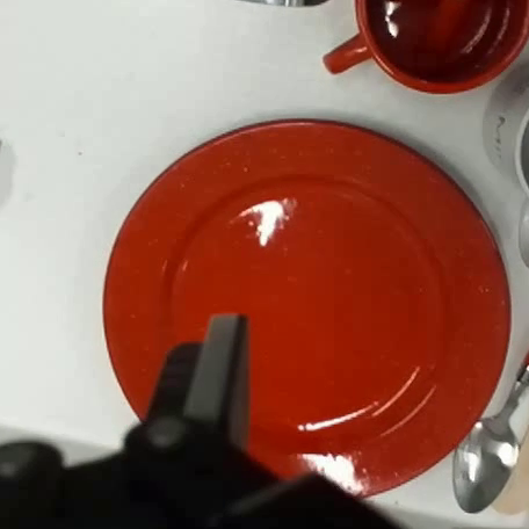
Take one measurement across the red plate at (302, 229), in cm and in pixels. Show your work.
Real size ≈ 25.2 cm
Edge pixels: (127, 220), (497, 374)
Apparent size = sqrt((497 - 127)^2 + (374 - 220)^2) = 401 px
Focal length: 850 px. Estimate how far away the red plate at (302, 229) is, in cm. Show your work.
Depth = focal length * real size / apparent size = 850 * 25.2 / 401 = 53.4 cm
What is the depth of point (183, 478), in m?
0.108
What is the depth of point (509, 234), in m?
0.530
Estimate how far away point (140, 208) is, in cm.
52.1
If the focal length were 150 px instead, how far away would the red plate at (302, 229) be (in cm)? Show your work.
Depth = focal length * real size / apparent size = 150 * 25.2 / 401 = 9.4 cm
